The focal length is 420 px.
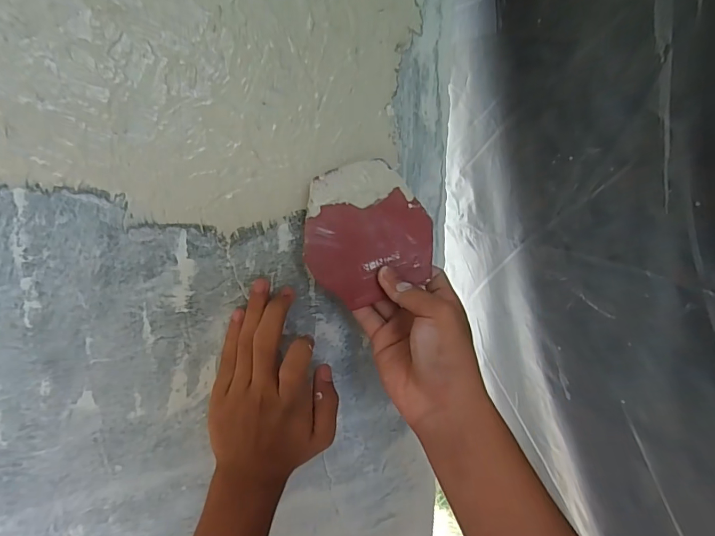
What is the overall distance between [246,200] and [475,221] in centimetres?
28.2

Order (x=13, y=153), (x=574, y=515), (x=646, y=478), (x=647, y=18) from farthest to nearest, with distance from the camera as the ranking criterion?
(x=574, y=515), (x=646, y=478), (x=647, y=18), (x=13, y=153)

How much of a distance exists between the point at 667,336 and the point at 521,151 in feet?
0.65

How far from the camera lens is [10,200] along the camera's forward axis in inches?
9.77

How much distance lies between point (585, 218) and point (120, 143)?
0.36 m

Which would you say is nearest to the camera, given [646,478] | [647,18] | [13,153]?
[13,153]

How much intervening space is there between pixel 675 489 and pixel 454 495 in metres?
0.26

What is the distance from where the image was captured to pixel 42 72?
0.24m

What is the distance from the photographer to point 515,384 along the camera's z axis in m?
0.53

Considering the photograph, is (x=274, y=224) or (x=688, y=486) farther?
(x=688, y=486)

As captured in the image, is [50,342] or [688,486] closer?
[50,342]

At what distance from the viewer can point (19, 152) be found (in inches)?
9.57

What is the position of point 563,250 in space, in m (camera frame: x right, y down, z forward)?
(0.194, -0.016, 0.397)

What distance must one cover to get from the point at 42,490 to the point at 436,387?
0.935 feet

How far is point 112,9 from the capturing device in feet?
0.80

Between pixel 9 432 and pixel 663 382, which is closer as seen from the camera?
pixel 9 432

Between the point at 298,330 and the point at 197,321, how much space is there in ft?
0.26

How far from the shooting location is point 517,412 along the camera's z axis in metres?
0.54

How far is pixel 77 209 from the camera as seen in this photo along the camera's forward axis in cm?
26.4

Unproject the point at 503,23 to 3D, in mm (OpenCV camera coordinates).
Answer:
(125, -210, 362)

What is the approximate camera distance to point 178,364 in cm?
31.4

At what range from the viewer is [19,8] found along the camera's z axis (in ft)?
0.75

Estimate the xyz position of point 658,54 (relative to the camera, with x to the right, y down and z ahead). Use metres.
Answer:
(0.193, -0.138, 0.271)
